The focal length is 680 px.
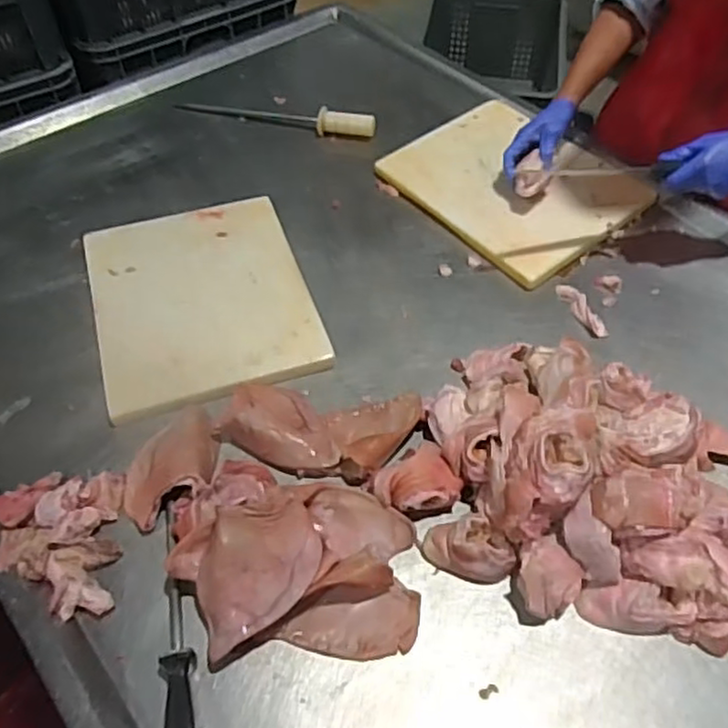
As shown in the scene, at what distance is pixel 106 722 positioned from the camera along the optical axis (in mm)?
645

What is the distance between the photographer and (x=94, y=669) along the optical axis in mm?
686

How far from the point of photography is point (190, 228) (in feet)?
3.534

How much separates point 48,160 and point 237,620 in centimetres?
91.6

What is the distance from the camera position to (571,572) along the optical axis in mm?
712

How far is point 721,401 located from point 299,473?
56.9cm

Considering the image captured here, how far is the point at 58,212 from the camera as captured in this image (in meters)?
1.135

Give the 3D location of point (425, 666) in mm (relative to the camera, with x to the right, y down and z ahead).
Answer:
(64, 312, 703)

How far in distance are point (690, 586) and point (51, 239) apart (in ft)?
3.356

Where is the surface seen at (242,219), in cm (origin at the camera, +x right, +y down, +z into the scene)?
(-19.4, -23.3, 109.3)

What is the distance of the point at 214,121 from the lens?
127.6cm

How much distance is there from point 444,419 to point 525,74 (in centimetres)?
140.3

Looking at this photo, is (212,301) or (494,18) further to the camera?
(494,18)

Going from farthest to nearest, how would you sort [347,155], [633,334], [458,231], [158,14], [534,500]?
[158,14] > [347,155] > [458,231] > [633,334] > [534,500]

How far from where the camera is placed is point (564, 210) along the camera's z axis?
1.095 meters

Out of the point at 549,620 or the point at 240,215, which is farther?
the point at 240,215

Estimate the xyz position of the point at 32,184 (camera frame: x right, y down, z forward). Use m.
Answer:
(-0.567, -0.308, 1.165)

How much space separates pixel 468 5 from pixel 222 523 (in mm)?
1640

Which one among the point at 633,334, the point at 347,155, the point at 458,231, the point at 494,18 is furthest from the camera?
the point at 494,18

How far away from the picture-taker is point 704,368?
936 millimetres

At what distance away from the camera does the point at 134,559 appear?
76.4 centimetres

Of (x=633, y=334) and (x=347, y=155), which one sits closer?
(x=633, y=334)

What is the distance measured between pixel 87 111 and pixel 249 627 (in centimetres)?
102.5
